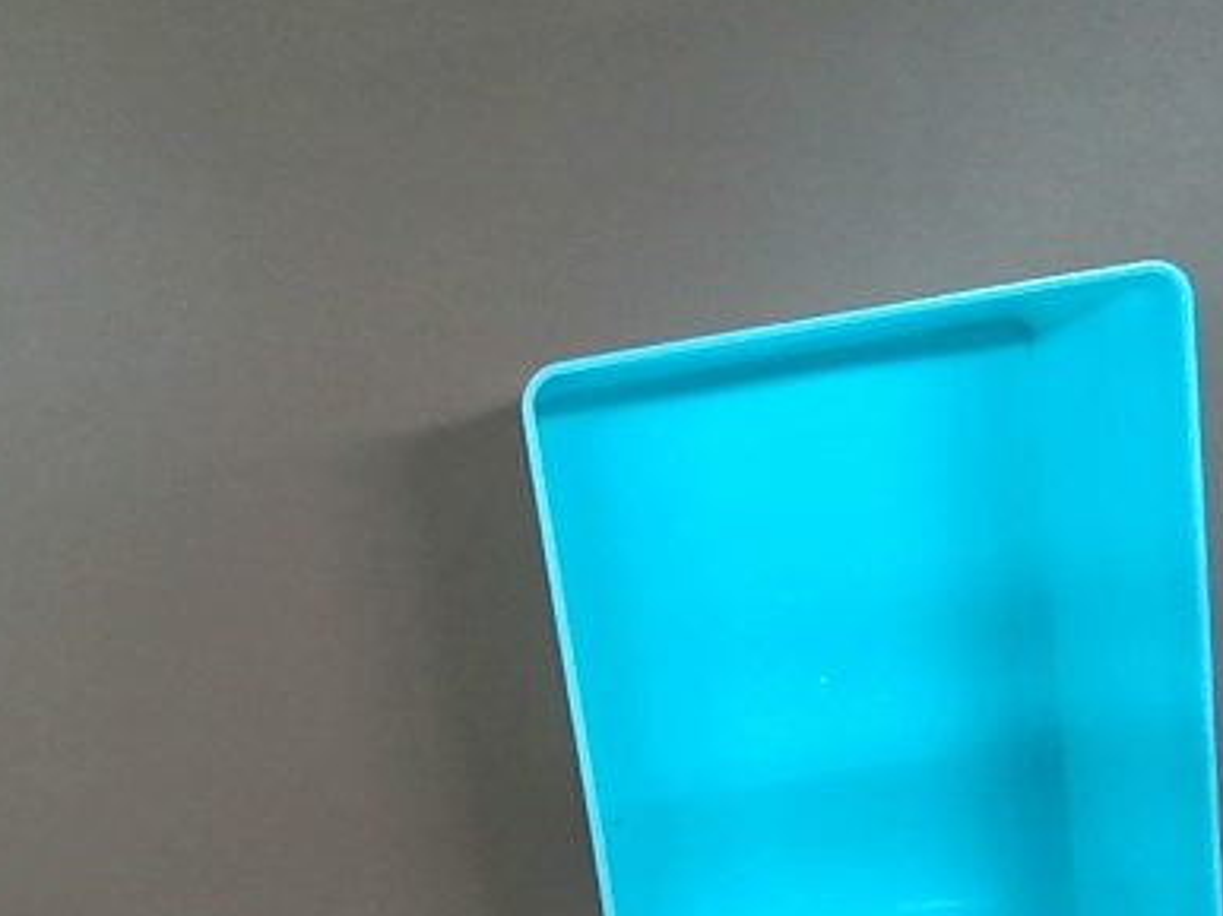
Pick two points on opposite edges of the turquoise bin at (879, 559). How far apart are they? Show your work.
Actual size ≈ 25.3 cm
Opposite edges: (582, 767), (1208, 667)
Size in the image = √((1208 - 582)² + (767 - 667)²) = 634 px
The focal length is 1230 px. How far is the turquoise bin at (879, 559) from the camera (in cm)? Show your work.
Depth = focal length · actual size / size in the image = 1230 · 25.3 / 634 = 49.1 cm
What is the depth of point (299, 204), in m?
0.511
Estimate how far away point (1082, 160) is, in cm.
51.6
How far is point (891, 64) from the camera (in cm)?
50.7
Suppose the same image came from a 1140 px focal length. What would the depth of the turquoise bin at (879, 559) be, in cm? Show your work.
Depth = focal length · actual size / size in the image = 1140 · 25.3 / 634 = 45.5 cm
